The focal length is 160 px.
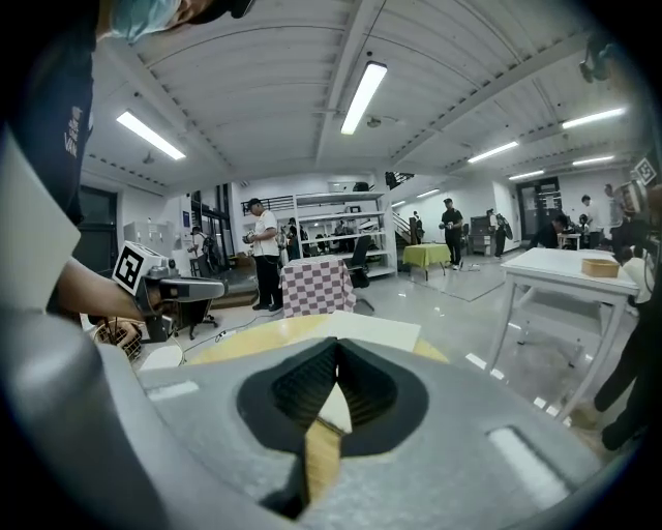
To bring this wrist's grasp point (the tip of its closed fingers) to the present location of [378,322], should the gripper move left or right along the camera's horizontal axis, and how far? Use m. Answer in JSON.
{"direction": "right", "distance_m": 0.131}

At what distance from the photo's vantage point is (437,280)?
283.9cm

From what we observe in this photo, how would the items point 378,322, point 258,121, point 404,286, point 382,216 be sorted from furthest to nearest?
point 382,216 → point 404,286 → point 258,121 → point 378,322

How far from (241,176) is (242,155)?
1.810 feet

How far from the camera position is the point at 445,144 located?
8.937 feet

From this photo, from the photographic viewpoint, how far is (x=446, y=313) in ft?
5.385

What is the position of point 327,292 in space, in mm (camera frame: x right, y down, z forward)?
(-74, 331, 1610)

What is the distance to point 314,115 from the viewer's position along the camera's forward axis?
1934 mm

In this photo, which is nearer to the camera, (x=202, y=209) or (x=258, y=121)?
(x=258, y=121)

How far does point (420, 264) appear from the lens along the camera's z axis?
2862 mm

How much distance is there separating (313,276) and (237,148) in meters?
2.977

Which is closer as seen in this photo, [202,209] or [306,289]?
[306,289]

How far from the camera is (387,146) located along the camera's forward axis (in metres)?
3.065

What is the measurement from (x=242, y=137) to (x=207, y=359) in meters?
3.269

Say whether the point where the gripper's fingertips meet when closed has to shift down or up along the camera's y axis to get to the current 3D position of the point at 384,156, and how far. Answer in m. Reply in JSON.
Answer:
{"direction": "up", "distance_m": 2.775}

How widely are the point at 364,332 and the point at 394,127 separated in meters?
3.545

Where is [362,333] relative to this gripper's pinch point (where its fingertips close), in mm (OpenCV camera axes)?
(80, 137, 275)

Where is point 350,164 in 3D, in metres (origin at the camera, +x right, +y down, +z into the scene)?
(0.389, -2.400, 3.530)

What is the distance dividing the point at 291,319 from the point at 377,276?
345.2 centimetres

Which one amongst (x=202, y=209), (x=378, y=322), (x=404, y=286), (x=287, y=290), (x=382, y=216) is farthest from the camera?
(x=202, y=209)

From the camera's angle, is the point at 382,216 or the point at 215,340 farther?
the point at 382,216

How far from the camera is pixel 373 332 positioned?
380mm

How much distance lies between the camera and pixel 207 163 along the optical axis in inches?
97.79

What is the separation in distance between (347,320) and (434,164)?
550.2 cm

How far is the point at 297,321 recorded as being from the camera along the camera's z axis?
0.494 metres

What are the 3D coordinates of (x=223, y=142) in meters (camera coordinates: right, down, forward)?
(-1.977, -2.118, 2.060)

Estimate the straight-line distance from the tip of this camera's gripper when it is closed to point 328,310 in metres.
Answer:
1.605
